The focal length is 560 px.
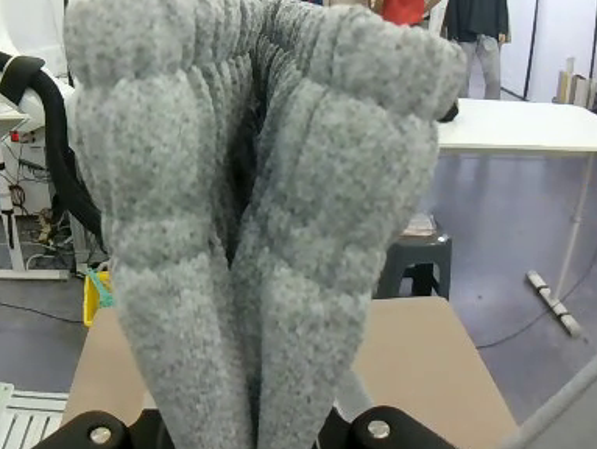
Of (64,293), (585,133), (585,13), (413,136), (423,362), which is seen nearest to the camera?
(413,136)

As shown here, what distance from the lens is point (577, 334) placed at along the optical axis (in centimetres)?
217.3

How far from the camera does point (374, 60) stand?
0.216ft

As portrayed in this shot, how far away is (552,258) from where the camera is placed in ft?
9.016

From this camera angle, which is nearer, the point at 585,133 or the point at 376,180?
the point at 376,180

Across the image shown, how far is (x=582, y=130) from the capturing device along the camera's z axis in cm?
194.3

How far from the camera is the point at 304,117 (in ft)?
0.232

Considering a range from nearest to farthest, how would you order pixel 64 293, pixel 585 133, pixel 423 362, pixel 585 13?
pixel 423 362 < pixel 585 133 < pixel 64 293 < pixel 585 13

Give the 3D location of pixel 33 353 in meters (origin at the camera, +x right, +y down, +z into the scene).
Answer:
(-1.009, 0.510, 1.984)

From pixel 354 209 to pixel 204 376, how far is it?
0.030 m

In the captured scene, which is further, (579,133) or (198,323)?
(579,133)

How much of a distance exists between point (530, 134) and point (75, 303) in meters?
1.936

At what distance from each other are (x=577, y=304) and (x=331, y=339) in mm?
2651

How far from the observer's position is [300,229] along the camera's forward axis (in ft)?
0.246

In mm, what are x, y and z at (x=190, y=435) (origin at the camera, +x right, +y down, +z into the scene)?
(-15, 31, 77)

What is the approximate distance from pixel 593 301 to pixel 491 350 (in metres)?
0.673

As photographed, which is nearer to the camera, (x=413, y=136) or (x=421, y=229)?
(x=413, y=136)

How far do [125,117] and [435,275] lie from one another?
2.216 meters

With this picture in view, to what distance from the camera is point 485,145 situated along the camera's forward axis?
1.772 m

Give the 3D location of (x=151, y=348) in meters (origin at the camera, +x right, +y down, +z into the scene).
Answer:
(-0.020, 0.017, 0.074)

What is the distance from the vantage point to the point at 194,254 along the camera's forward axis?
0.073m

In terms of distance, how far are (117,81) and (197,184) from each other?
0.016 metres

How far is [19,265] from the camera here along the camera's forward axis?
2.349 m
